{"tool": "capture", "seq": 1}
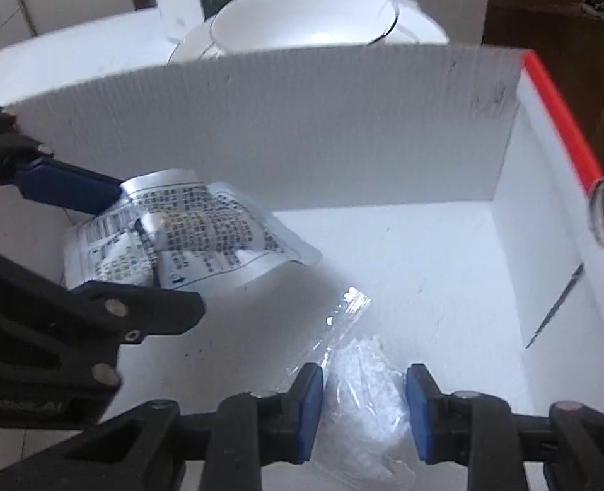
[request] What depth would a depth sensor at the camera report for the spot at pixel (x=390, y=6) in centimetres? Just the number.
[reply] 26.4
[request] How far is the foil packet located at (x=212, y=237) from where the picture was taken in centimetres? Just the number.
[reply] 18.8
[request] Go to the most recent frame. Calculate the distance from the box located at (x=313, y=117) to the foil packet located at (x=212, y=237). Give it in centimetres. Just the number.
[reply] 8.4
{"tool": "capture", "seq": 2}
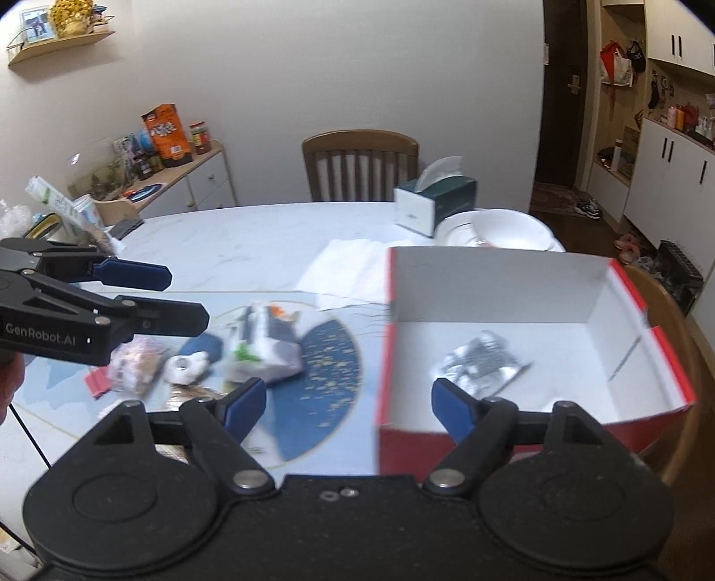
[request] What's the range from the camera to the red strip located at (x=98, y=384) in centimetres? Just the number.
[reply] 34.6
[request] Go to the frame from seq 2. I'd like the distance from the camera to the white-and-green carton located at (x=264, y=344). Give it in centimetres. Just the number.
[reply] 34.4
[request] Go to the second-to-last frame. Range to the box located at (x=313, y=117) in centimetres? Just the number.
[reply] 23.0
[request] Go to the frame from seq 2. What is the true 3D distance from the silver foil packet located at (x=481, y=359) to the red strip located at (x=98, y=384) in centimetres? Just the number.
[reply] 48.2
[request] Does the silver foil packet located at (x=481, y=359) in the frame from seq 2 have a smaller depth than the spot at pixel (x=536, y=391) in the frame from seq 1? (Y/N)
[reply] N
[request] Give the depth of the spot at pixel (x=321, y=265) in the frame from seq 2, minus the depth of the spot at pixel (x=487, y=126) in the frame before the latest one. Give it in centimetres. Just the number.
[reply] 29.4
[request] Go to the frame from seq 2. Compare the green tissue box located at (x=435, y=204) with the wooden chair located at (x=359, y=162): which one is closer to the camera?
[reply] green tissue box
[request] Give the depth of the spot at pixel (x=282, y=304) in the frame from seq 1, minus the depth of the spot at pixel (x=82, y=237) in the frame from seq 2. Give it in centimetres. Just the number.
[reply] -34.1
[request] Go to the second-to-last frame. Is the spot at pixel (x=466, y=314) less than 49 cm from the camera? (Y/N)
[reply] Y
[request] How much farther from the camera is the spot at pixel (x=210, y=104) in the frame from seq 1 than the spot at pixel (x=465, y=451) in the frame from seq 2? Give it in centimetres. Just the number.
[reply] 15.8
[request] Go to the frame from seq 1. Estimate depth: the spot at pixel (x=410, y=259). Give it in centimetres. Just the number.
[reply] 25.5
